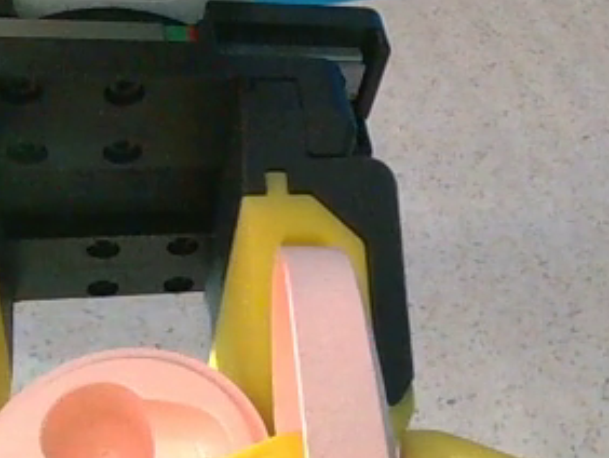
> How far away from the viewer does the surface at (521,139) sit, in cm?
Looks like 59.4 cm.
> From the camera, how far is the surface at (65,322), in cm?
52.2 cm from the camera.
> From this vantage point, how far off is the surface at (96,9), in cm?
Around 15.0 cm.
